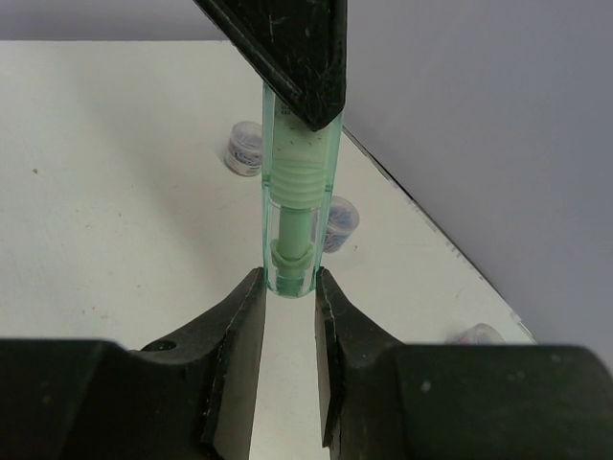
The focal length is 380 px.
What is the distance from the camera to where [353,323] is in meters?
0.091

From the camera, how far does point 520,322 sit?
23.44 inches

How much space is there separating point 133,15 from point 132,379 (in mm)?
764

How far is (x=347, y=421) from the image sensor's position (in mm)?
61

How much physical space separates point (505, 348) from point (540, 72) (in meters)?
0.588

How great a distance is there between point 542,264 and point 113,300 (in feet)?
1.915

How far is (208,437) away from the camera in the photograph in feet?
0.228

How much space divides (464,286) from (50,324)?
1.769ft

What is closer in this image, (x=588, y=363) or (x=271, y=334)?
(x=588, y=363)

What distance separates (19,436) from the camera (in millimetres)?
29

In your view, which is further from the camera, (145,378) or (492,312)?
(492,312)

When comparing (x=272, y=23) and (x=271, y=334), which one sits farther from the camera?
(x=271, y=334)

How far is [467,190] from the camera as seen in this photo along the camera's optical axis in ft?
2.016

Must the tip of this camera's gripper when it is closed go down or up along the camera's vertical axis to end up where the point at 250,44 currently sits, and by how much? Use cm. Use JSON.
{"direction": "up", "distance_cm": 6.6}

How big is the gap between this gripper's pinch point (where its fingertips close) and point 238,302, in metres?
0.046

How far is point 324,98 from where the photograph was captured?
10.3cm

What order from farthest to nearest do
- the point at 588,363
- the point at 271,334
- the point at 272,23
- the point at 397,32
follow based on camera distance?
the point at 397,32 > the point at 271,334 > the point at 272,23 > the point at 588,363

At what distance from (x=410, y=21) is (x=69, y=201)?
0.556m

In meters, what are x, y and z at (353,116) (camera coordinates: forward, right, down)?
(0.732, 0.092, -0.233)

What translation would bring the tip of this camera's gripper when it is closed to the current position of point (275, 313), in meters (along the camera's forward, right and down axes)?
(0.283, -0.030, 0.073)

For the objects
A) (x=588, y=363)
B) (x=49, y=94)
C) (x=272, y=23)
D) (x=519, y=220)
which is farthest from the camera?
(x=519, y=220)

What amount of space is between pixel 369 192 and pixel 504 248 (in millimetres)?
235

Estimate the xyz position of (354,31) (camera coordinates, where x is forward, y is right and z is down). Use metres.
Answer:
(0.670, 0.086, -0.368)

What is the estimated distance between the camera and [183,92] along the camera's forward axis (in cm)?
60.2

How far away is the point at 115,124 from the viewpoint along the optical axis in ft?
1.671

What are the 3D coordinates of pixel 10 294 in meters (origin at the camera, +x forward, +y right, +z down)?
(0.341, -0.273, 0.054)

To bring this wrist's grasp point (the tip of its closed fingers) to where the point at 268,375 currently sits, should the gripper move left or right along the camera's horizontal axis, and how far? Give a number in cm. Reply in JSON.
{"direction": "left", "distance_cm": 3.3}
